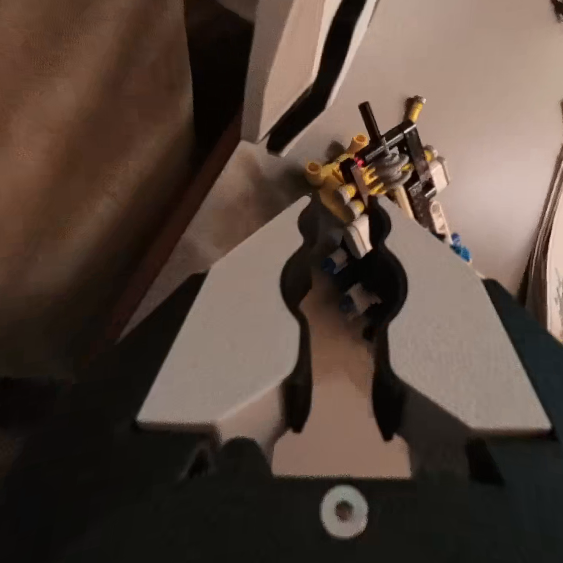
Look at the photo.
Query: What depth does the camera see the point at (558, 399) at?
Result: The depth of the point at (558, 399) is 64 millimeters.
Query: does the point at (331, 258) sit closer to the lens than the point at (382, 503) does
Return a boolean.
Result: false
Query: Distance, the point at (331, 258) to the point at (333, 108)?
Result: The point at (333, 108) lies at a distance from the point at (331, 258) of about 77 millimeters.
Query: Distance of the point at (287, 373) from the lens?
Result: From the viewpoint of this photo, the point at (287, 373) is 75 millimeters away.
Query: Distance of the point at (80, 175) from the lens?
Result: The depth of the point at (80, 175) is 187 millimeters.
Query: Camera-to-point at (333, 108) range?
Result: The camera sees the point at (333, 108) at a depth of 195 millimeters.
